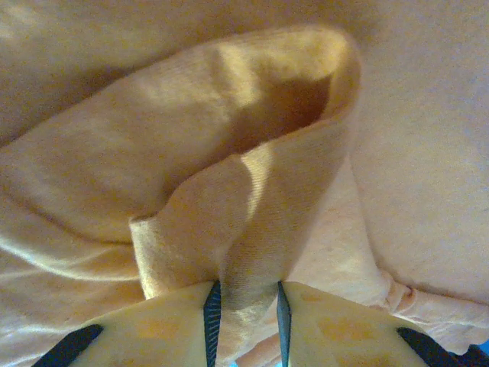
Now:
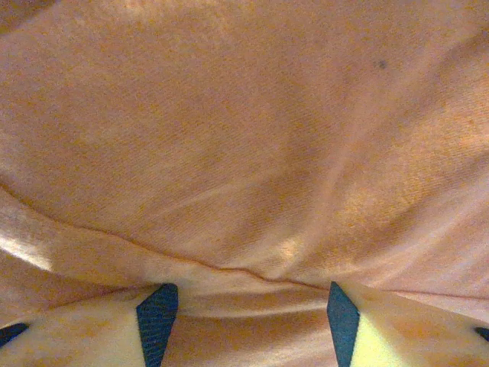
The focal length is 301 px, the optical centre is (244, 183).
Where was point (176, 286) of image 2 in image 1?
moved
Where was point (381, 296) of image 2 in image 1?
on the gripper
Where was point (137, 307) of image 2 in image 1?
on the gripper
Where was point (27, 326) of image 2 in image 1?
on the gripper
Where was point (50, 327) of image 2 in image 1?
on the gripper
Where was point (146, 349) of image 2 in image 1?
on the gripper
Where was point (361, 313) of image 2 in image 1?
on the gripper
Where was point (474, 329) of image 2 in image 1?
on the gripper
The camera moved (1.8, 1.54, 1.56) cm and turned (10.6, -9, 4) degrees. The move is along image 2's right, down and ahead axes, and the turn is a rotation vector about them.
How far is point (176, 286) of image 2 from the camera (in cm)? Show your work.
Match in image 1: it moved, so can't triangulate
Estimated depth ≈ 9.2 cm
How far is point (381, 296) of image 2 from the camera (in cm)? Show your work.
Match in image 1: it moves with the camera, so can't triangulate
Estimated depth ≈ 7.8 cm
